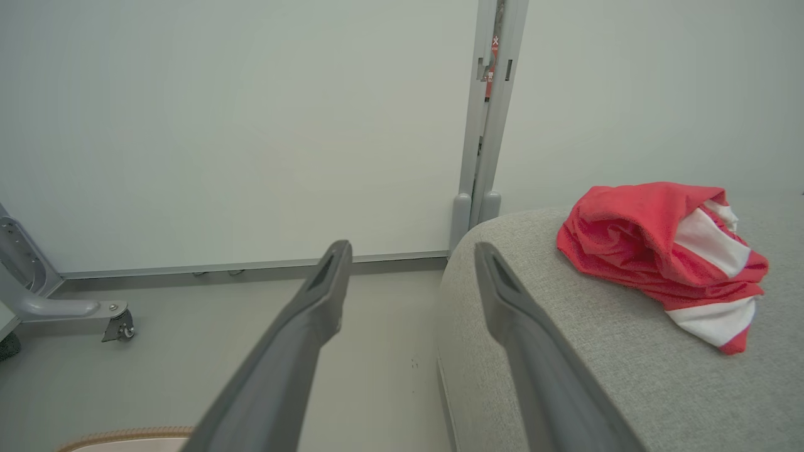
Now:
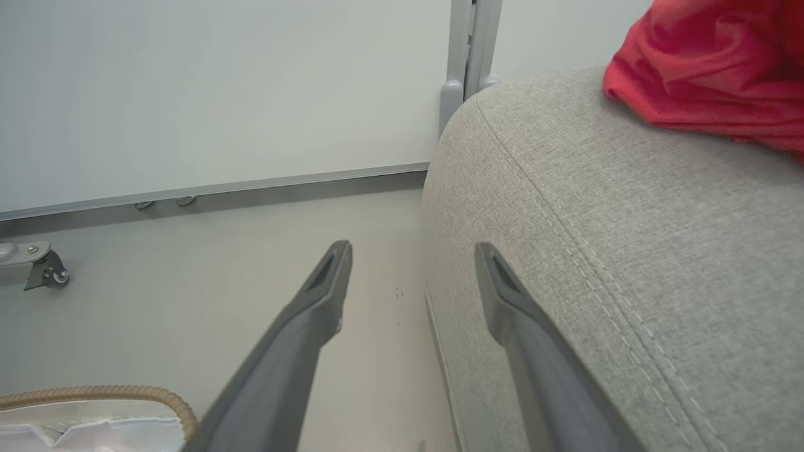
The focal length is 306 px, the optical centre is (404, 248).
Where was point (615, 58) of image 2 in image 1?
[564, 226]
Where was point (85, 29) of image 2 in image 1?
[194, 150]
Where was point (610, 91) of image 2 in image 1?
[559, 249]
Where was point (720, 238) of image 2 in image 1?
[605, 349]
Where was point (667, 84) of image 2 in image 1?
[586, 254]
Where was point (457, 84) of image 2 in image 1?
[466, 196]
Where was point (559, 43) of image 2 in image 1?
[544, 169]
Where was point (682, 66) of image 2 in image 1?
[592, 247]
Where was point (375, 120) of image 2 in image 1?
[401, 219]
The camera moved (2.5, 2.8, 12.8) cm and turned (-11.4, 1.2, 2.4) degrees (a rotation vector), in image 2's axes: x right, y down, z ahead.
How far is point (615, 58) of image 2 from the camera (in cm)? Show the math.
In image 1: (564, 226)
Lens distortion: small
Without the rotation = (564, 226) rotated by (11.4, -1.2, -2.4) degrees = (559, 157)
Disparity in y = 157 - 58 = 99 px
Pixels from centre = 157 - 248 = -91 px
Depth = (focal length * move down - pixels from centre * move ahead) / disparity = (306 * 2.8 - (-91) * 12.8) / 99 = (856.8 - (-1164.8)) / 99 = 2021.6 / 99 = 20.4 cm
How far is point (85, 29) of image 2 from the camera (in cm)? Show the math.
In image 1: (194, 150)
Lens distortion: too large to triangulate
Depth: about 39.3 cm
